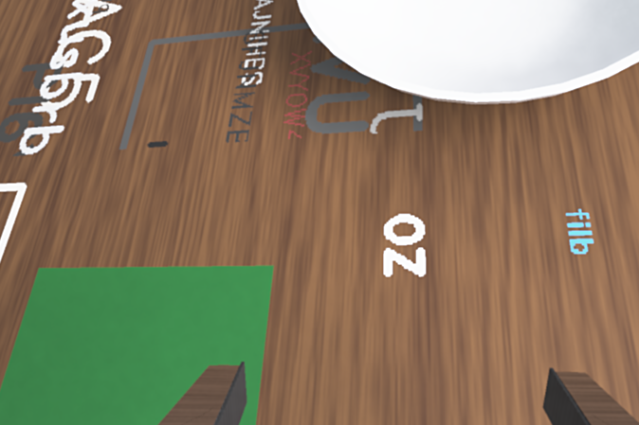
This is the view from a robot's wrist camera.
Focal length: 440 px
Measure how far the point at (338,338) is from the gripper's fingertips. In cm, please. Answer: 5.8 centimetres
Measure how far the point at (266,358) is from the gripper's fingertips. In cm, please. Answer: 7.2 centimetres
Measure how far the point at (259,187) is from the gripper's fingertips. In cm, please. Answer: 10.9 centimetres
